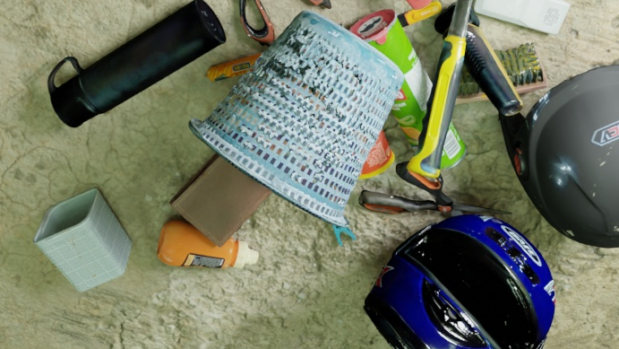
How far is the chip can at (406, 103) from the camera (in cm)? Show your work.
Edges: (372, 13), (447, 168)
Real size parallel to the image plane ~ 23.4 cm
Size in pixels = sqrt((447 - 372)**2 + (168 - 13)**2) = 172 px
Focal length ~ 820 px
Distance from the camera = focal length * real size / size in pixels = 820 * 23.4 / 172 = 111.6 cm
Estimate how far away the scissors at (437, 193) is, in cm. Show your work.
Edges: (364, 207), (507, 212)
Real size parallel to the image plane ~ 20.7 cm
Size in pixels = sqrt((507 - 364)**2 + (212 - 207)**2) = 143 px
Distance from the camera = focal length * real size / size in pixels = 820 * 20.7 / 143 = 118.7 cm
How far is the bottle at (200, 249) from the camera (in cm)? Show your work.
Edges: (157, 247), (258, 252)
Real size parallel to the image plane ~ 15.0 cm
Size in pixels = sqrt((258 - 157)**2 + (252 - 247)**2) = 101 px
Distance from the camera = focal length * real size / size in pixels = 820 * 15.0 / 101 = 121.8 cm
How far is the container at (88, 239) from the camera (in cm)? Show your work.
Edges: (58, 203), (108, 280)
Real size parallel to the image plane ~ 13.4 cm
Size in pixels = sqrt((108 - 58)**2 + (280 - 203)**2) = 92 px
Distance from the camera = focal length * real size / size in pixels = 820 * 13.4 / 92 = 119.4 cm
